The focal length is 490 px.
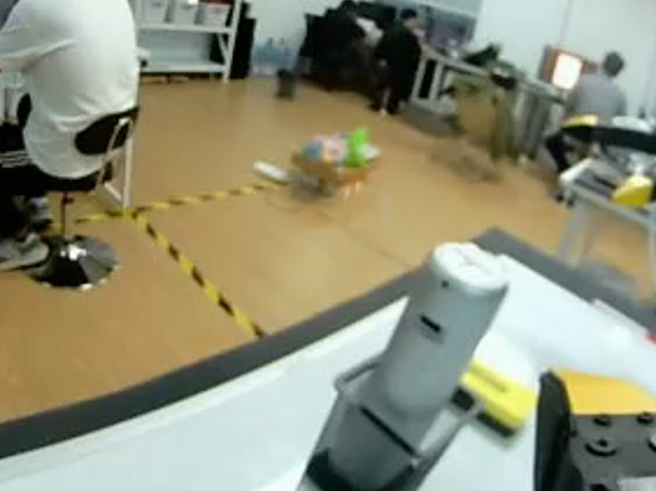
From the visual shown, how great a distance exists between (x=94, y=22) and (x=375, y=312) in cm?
113.2

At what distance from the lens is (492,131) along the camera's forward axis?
3.567m

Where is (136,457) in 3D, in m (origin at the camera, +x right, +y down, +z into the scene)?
(-0.128, 0.156, 0.310)

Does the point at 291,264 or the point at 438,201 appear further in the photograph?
the point at 438,201

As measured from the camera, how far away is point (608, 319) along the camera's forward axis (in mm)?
645

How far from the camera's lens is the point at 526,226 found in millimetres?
3155

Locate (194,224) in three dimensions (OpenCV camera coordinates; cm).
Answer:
(-61.2, -9.0, 221.1)

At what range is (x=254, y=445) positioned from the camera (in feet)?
1.158

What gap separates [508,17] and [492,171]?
1842mm

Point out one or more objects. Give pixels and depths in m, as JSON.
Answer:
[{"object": "probe", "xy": [419, 345], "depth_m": 0.257}]

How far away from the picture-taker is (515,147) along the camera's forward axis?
388.1 cm

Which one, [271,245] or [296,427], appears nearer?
[296,427]

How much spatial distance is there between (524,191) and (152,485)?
4.004 meters

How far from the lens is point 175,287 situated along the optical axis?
5.805 feet

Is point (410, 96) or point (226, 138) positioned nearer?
point (226, 138)

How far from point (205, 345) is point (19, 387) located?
61.2 centimetres

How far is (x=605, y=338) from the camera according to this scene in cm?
59.7

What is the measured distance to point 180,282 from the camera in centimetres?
180.7
